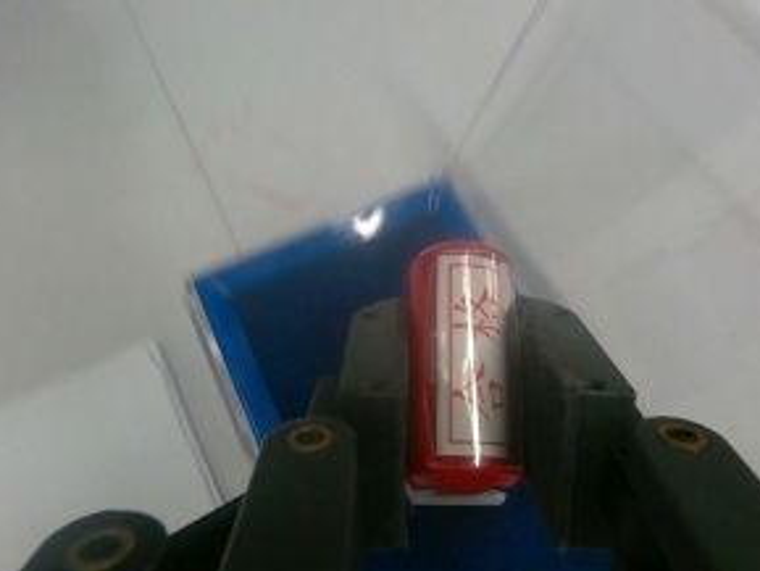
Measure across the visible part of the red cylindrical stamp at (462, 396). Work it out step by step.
True size: about 4.1 cm
Edges: (461, 243), (464, 493)
Apparent size = sqrt((464 - 461)^2 + (493 - 243)^2) = 250 px
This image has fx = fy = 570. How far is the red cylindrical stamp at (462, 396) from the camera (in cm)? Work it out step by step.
Depth = focal length * true size / apparent size = 570 * 4.1 / 250 = 9.3 cm
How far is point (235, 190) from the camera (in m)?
0.197
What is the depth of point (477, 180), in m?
0.202
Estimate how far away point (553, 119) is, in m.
0.215
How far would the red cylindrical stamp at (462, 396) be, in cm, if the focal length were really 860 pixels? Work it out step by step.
Depth = focal length * true size / apparent size = 860 * 4.1 / 250 = 14.1 cm
